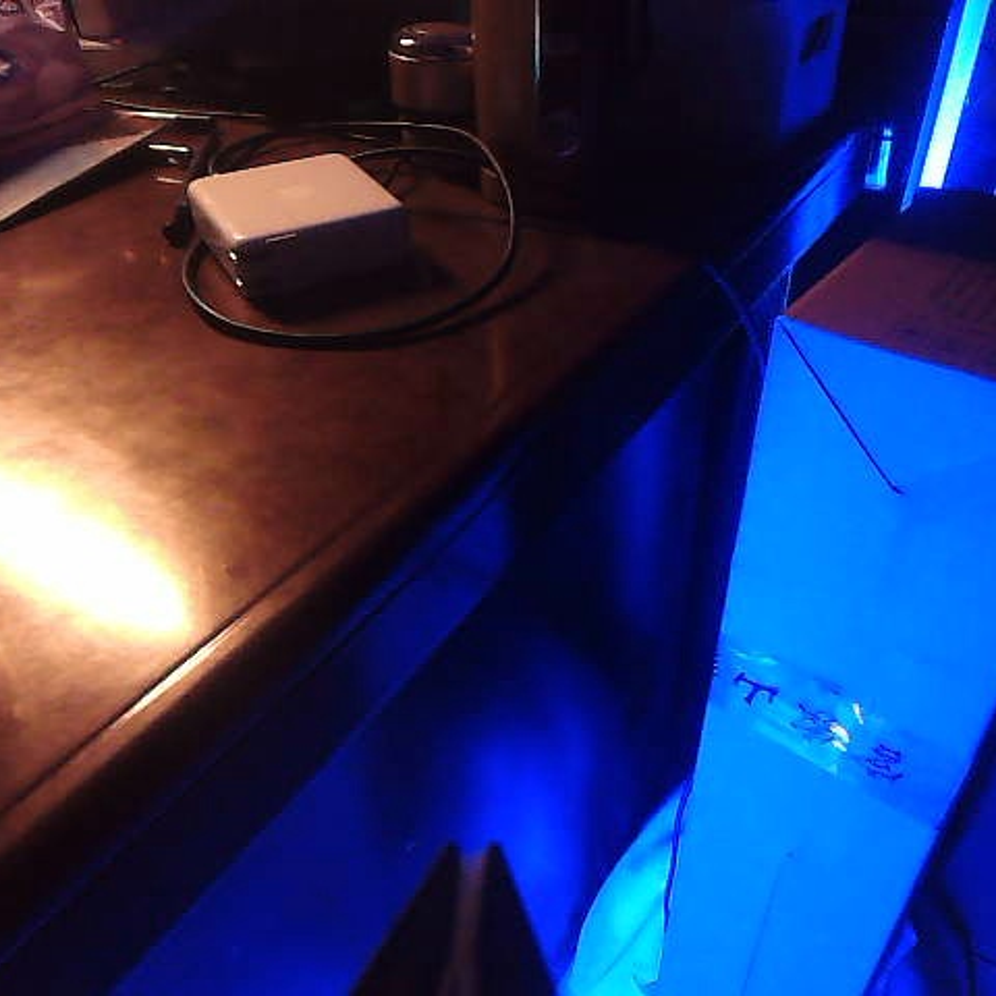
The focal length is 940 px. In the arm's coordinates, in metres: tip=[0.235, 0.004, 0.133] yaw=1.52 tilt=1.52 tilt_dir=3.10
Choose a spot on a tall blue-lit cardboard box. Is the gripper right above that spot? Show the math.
Tall blue-lit cardboard box: at (899, 604)
Spot straight below the gripper: below the image
Offset right in the image ≈ 0.135 m
Offset up in the image ≈ 0.226 m
Image right, in the arm's axes = (cos(yaw), sin(yaw)) = (cos(1.52), sin(1.52)) = (0.051, 0.999)
Image up, in the arm's axes = (-sin(yaw), cos(yaw)) = (-0.999, 0.051)
Move = offset right · image right + offset up · image up = 0.135 · (0.051, 0.999) + 0.226 · (-0.999, 0.051) = (-0.219, 0.146) m
Goal = tip + move = (0.235, 0.004) + (-0.219, 0.146) = (0.016, 0.150) m
Distance to move = √((-0.219)² + 0.146²) = 0.263 m
Lined up (within 0.02 m)? 0.263 ≥ 0.02, so no
